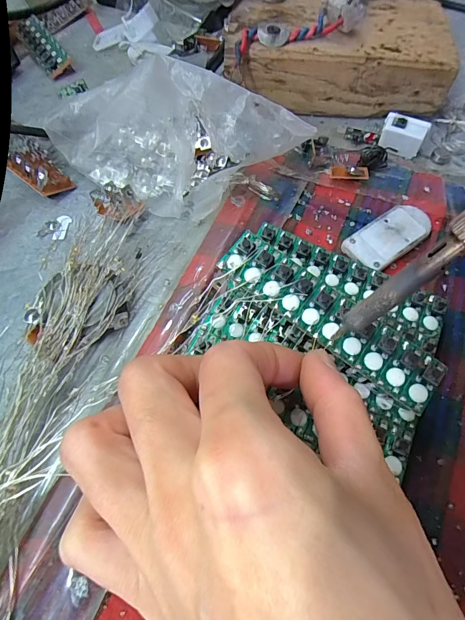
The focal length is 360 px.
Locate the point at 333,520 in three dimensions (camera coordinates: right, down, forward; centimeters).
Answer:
(1.9, 3.9, 6.6)

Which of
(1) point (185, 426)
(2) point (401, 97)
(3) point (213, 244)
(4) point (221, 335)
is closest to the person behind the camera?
(1) point (185, 426)

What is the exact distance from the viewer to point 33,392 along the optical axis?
5.60 inches

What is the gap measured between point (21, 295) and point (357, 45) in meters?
0.243

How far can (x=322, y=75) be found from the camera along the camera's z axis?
0.224 m

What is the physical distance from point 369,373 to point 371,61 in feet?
0.641

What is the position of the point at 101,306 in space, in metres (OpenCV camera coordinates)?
(-0.061, -0.002, 0.167)

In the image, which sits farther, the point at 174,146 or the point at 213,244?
the point at 174,146

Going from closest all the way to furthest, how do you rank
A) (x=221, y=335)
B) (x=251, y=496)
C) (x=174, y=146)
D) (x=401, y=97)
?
1. (x=251, y=496)
2. (x=221, y=335)
3. (x=174, y=146)
4. (x=401, y=97)

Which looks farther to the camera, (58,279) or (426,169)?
(426,169)

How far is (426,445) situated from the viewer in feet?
0.491

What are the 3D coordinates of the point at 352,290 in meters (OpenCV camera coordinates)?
(0.056, -0.009, 0.167)

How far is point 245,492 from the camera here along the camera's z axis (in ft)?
0.219

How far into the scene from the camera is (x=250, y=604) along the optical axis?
6.3 cm

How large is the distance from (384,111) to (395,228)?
0.105 metres

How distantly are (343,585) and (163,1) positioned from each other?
380 mm

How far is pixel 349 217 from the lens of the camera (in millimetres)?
203

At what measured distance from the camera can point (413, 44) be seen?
0.733 feet

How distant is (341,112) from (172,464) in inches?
9.89

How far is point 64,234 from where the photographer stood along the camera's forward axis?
19.9 centimetres

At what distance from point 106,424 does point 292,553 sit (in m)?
0.062

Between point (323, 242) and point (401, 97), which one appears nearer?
point (323, 242)

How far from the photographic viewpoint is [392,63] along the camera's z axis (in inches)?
8.53
